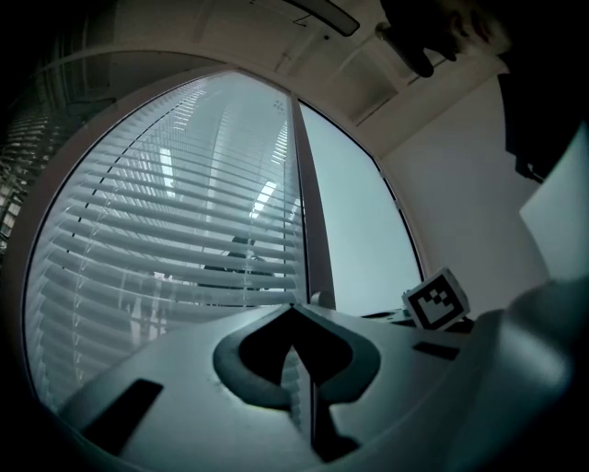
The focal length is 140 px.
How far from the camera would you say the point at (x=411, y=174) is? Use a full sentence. The estimated depth of the point at (x=411, y=174) from the camera is 1034 millimetres.
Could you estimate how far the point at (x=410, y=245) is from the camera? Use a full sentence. The depth at the point at (x=410, y=245) is 760 millimetres.
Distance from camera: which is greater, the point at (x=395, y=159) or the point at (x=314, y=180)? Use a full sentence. Looking at the point at (x=395, y=159) and the point at (x=314, y=180), the one further back is the point at (x=395, y=159).
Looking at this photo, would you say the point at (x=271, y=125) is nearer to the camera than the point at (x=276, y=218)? No.
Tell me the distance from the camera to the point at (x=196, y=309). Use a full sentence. The distance between the lens and the point at (x=196, y=309) is 137 millimetres.
